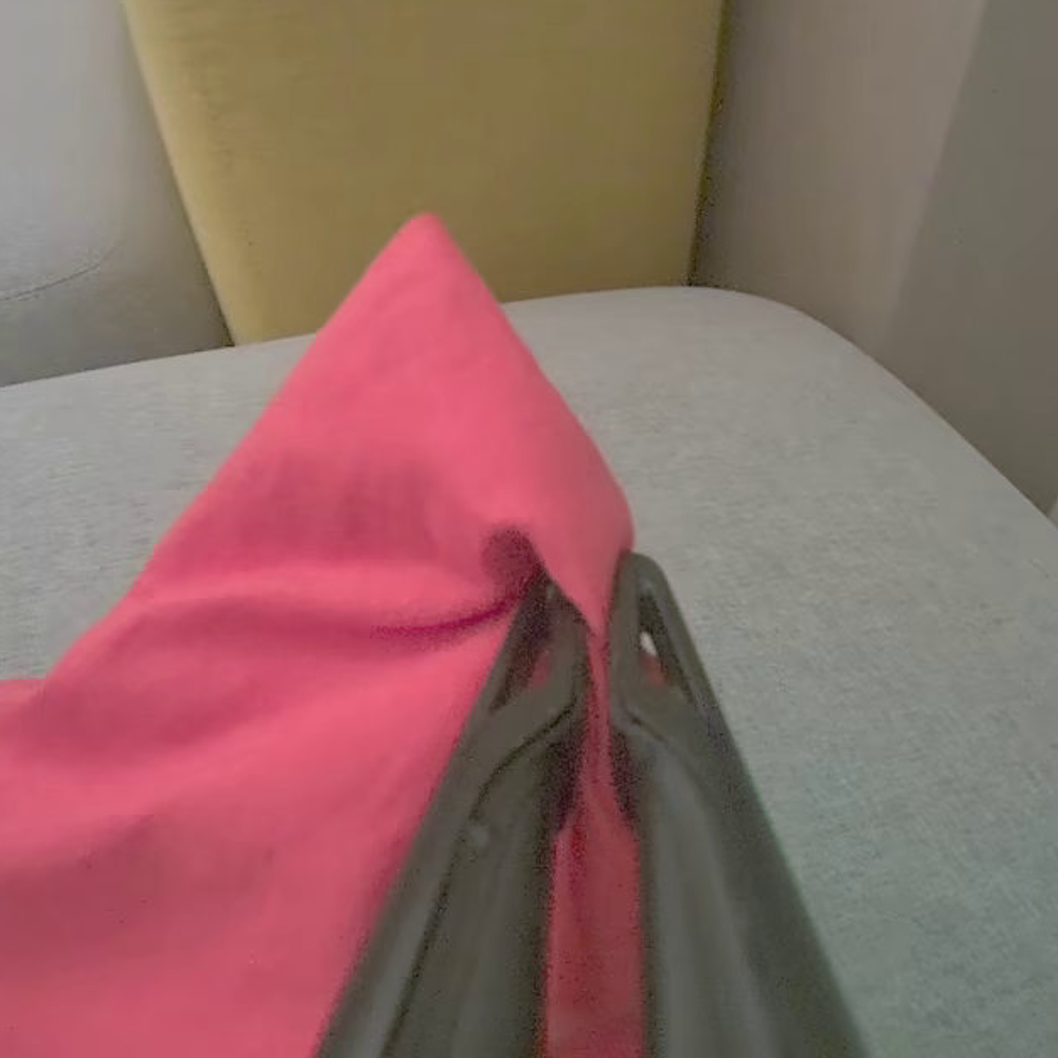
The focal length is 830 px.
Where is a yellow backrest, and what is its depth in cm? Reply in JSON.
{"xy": [425, 7], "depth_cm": 39.0}
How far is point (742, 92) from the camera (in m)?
0.490
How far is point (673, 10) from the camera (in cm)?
44.0
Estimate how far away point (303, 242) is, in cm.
45.4
